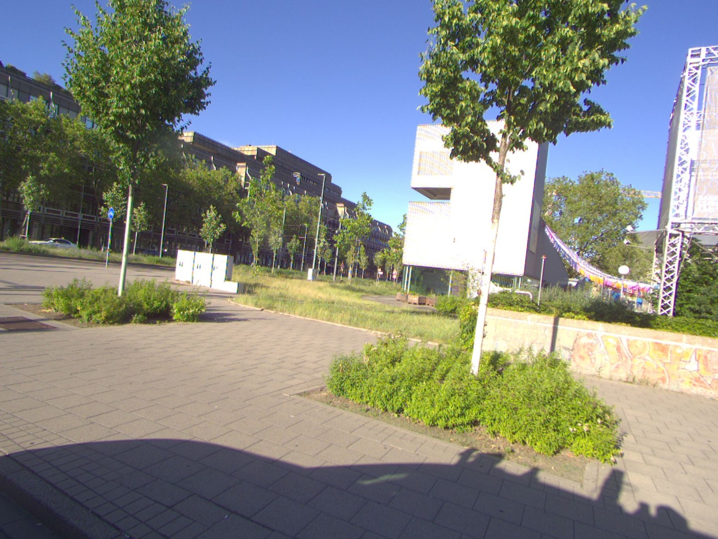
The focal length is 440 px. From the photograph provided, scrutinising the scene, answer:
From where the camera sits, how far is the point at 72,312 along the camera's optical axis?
7.83 metres

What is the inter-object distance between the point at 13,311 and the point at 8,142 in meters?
64.0

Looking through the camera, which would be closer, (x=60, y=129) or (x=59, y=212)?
(x=60, y=129)

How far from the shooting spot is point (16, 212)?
5820 centimetres

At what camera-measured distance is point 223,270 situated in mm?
18825

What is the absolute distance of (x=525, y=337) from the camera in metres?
8.53

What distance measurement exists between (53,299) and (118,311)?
1.94 m

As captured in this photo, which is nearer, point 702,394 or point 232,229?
point 702,394

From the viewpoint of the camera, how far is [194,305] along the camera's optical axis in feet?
28.4

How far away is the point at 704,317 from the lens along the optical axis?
13.1 m

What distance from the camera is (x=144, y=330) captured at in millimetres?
7360

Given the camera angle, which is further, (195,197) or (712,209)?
(195,197)

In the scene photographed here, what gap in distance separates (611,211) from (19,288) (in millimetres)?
69049

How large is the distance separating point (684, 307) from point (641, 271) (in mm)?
61557

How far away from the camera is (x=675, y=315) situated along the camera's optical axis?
14105mm

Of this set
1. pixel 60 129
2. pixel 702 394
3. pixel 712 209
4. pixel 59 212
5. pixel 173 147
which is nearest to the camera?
pixel 702 394

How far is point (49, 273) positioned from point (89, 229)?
57.8 m

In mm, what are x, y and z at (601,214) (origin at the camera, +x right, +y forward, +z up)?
(36043, 65870, 7865)

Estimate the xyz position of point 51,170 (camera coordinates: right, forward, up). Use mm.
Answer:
(-35277, 51328, 10888)

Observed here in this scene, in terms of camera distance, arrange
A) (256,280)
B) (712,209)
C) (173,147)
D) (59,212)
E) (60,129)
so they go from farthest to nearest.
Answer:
(59,212) > (60,129) > (256,280) > (712,209) > (173,147)

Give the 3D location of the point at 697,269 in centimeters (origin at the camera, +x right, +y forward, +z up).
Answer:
(1040, 1355, -2)

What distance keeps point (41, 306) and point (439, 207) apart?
96.1 ft

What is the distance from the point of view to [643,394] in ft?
22.2
